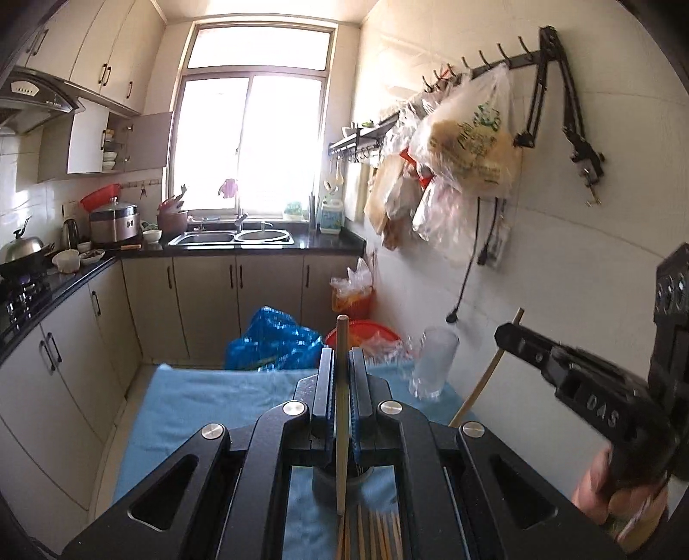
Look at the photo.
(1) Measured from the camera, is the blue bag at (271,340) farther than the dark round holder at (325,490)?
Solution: yes
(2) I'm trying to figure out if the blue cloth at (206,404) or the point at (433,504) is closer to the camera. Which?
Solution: the point at (433,504)
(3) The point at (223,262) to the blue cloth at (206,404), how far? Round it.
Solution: 101 cm
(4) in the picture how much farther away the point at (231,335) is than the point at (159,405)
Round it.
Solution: 106 cm
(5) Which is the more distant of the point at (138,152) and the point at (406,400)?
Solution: the point at (138,152)
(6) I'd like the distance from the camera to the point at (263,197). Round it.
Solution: 183 cm
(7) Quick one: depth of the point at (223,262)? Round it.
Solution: 131 cm
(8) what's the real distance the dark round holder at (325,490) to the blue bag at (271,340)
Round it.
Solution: 67 cm
